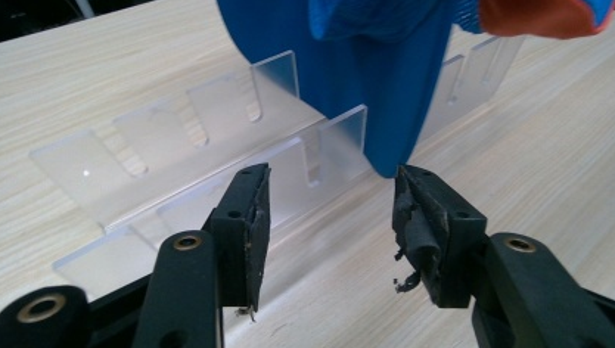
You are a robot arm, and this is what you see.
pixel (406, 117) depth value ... 14.2 centimeters
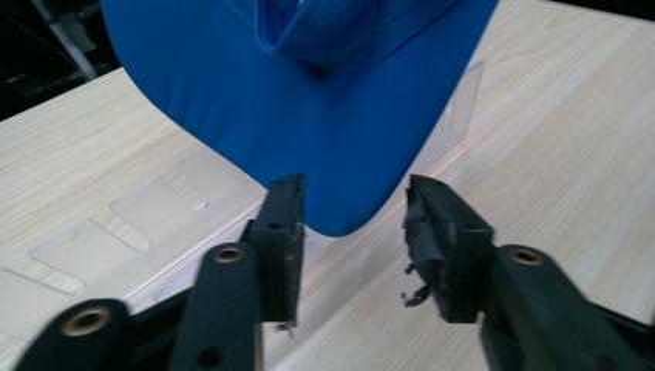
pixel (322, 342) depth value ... 17.5 centimeters
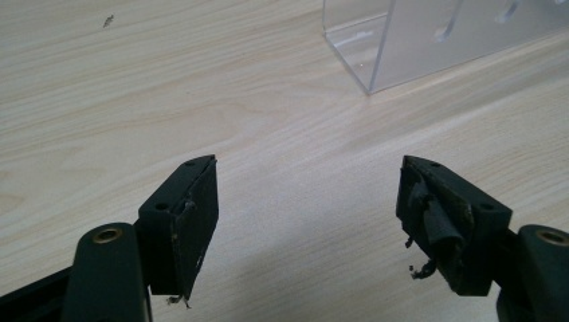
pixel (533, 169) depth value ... 13.8 centimeters
